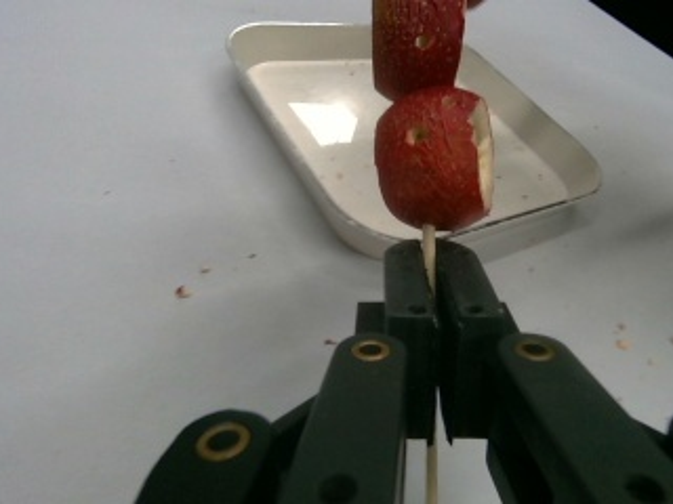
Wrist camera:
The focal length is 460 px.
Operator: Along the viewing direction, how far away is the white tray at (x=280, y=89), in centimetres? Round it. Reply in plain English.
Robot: 22 centimetres from the camera.
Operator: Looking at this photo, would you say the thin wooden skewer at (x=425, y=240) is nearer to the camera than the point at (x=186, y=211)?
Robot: Yes
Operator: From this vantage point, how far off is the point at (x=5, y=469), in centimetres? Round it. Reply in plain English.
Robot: It's roughly 11 centimetres from the lens.
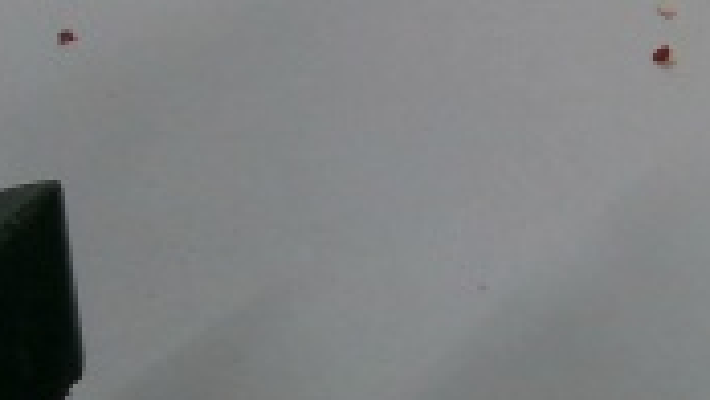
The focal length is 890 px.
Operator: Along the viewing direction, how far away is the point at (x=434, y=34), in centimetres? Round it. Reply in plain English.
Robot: 15 centimetres from the camera.
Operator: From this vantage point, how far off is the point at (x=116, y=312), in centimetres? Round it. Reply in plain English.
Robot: It's roughly 13 centimetres from the lens.
